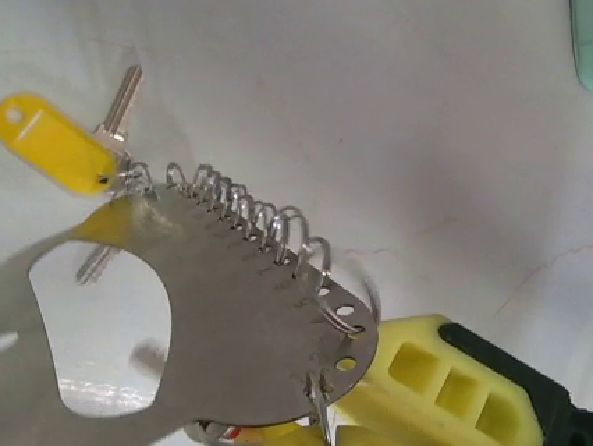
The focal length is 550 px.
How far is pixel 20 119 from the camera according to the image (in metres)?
0.212

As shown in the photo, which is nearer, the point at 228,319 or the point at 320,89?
the point at 228,319

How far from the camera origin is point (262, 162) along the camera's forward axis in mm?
273

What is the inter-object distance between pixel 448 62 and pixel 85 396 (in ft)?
0.873

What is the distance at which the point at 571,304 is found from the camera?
46.6cm

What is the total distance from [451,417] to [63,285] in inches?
6.95

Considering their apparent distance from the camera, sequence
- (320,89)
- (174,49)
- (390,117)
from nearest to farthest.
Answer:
(174,49) → (320,89) → (390,117)

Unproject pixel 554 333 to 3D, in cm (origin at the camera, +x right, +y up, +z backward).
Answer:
(22.5, -9.6, -46.2)

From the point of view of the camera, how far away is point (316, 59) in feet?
0.908

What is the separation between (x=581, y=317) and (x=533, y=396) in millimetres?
406

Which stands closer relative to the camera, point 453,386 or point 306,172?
point 453,386

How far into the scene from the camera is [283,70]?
10.56 inches

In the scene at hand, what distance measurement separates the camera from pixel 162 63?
23.7 cm

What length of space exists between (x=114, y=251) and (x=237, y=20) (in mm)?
116

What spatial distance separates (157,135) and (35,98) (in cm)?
5.0

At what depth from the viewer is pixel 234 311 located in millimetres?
135

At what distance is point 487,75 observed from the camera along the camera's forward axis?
0.345m

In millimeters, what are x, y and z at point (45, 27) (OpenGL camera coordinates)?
(-94, 73, -212)

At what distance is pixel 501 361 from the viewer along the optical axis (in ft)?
0.432

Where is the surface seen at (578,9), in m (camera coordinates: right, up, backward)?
(0.189, 0.143, -0.363)

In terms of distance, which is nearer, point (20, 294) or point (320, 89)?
point (20, 294)

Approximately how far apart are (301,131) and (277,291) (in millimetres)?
158

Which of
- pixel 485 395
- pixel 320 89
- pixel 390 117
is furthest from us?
pixel 390 117
